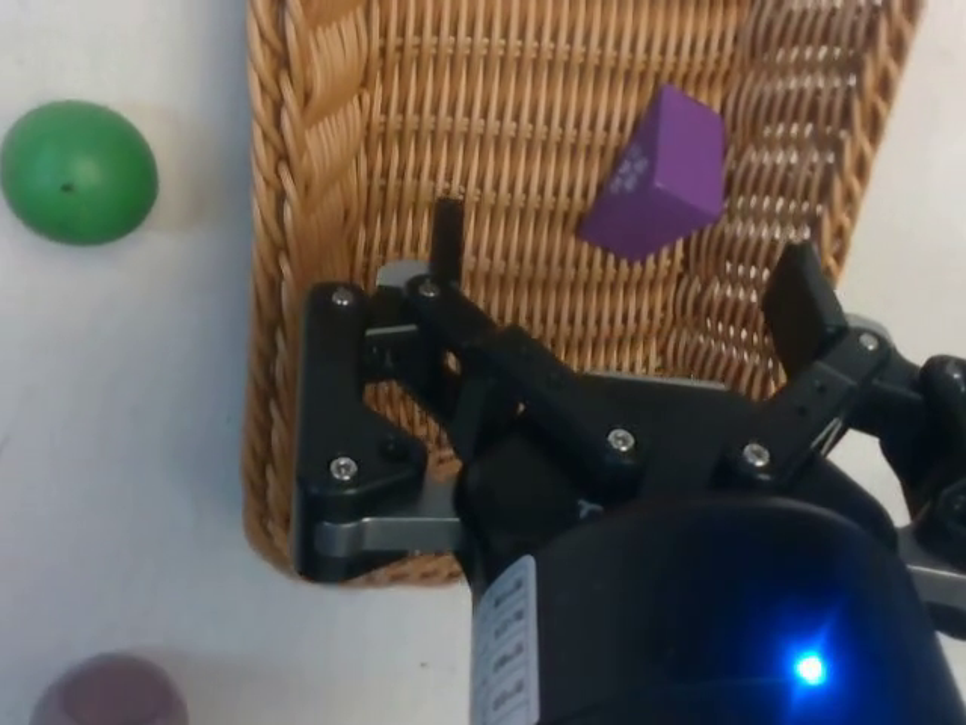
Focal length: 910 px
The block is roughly 0.040 meters across.
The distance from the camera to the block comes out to 0.307 meters.
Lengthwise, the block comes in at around 0.060 meters.
